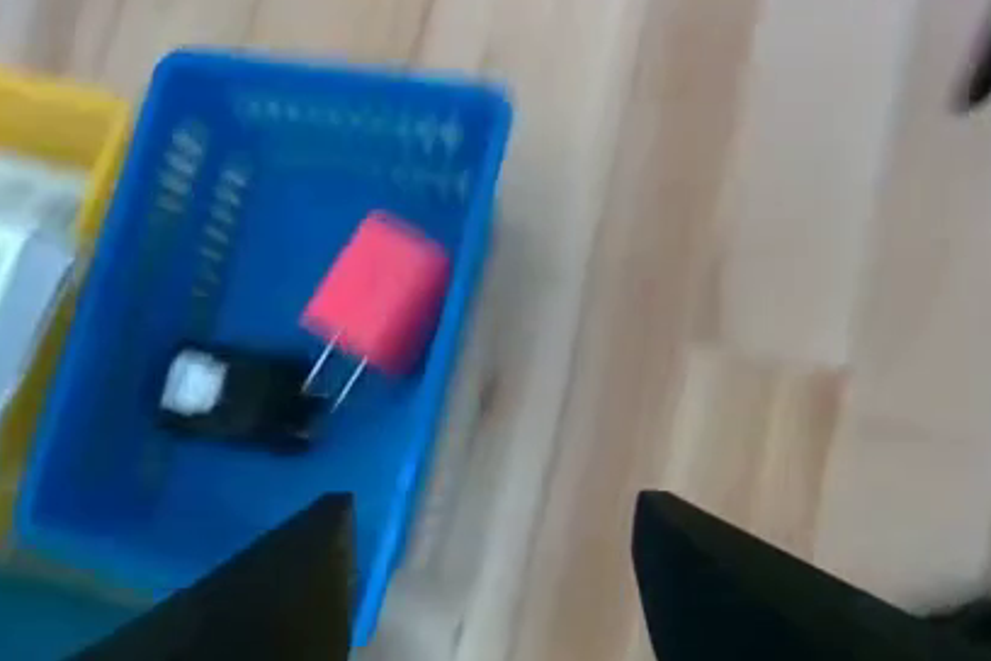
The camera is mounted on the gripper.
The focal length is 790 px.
If the robot picked up the small black plug-in charger block @ (234, 397) and carried it over to the blue tray @ (282, 149), would it move up or down in the image?
up
Is the small black plug-in charger block @ (234, 397) less than 6 centimetres in width? Return a boolean.
true
